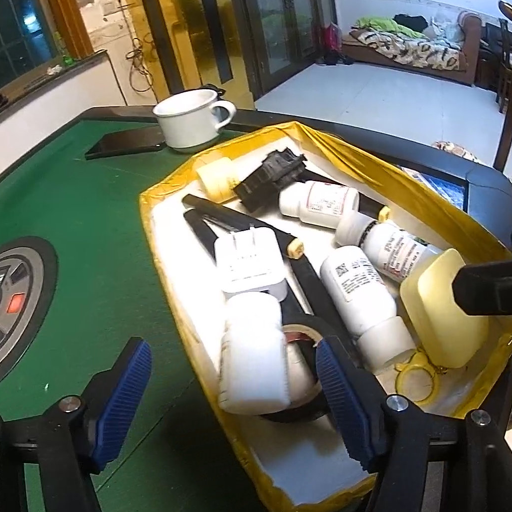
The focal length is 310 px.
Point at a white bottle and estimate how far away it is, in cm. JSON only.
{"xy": [318, 203], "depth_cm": 23.7}
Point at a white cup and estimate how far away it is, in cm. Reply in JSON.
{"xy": [187, 120], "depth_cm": 36.6}
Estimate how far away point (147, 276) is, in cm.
27.6
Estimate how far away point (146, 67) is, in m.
1.500
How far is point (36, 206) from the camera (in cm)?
42.2
